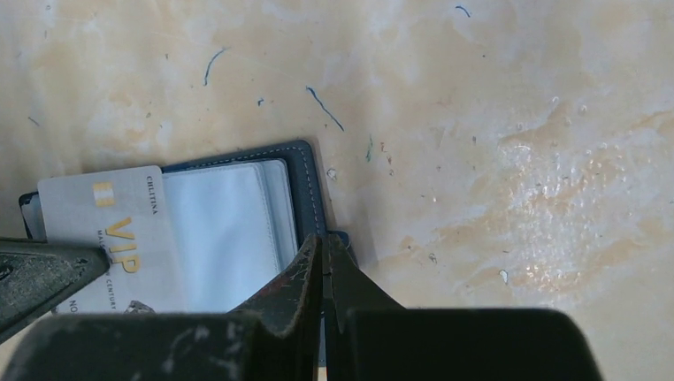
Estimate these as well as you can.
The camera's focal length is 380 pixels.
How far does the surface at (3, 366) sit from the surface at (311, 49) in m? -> About 0.258m.
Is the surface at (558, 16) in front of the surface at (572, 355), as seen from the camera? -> Nope.
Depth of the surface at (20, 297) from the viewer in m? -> About 0.161m.
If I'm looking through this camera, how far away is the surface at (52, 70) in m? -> About 0.186m.
